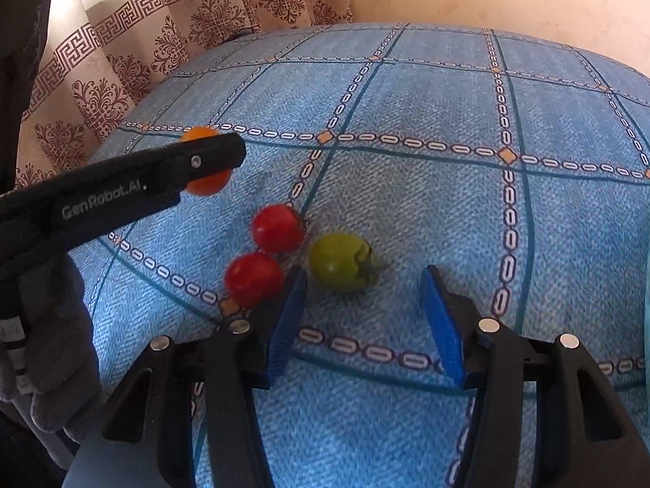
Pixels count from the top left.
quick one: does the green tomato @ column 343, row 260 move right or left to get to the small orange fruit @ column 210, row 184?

left

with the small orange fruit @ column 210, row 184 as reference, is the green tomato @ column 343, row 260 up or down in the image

down

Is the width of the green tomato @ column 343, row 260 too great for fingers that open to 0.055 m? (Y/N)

N

